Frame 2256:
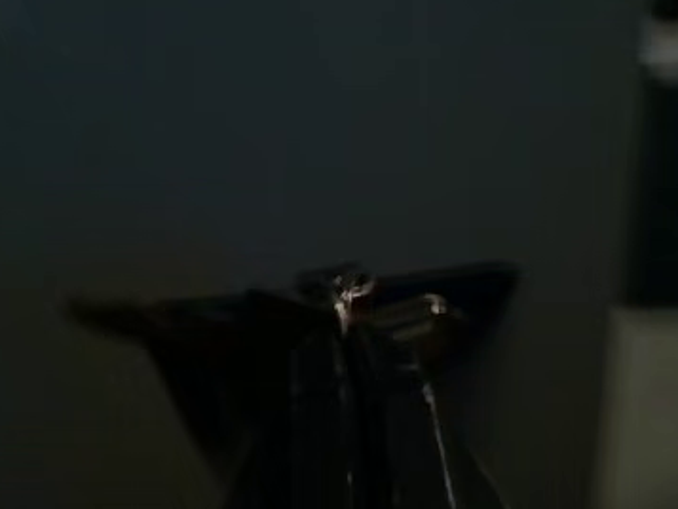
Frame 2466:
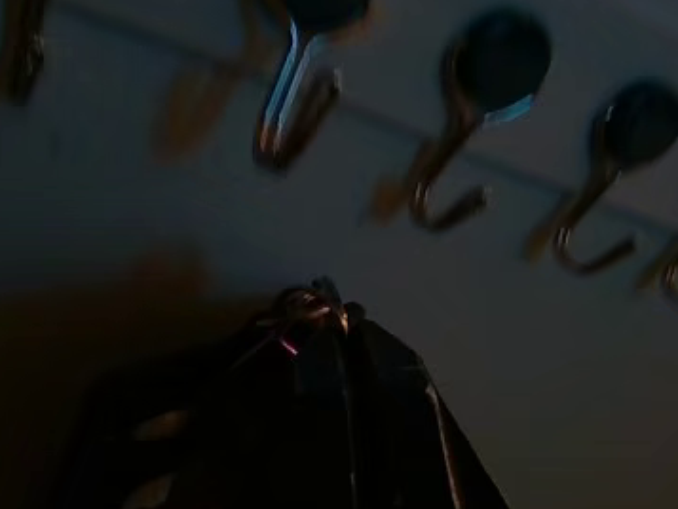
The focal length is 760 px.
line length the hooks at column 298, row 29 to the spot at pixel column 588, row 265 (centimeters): 9.6
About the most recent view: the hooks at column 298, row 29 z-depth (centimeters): 12.3
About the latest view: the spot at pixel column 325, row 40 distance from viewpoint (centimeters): 12.6
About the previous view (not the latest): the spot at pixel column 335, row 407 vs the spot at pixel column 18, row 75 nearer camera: spot at pixel column 335, row 407
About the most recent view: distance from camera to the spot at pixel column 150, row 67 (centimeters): 11.7
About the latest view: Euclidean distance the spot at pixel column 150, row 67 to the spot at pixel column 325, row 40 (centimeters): 2.9
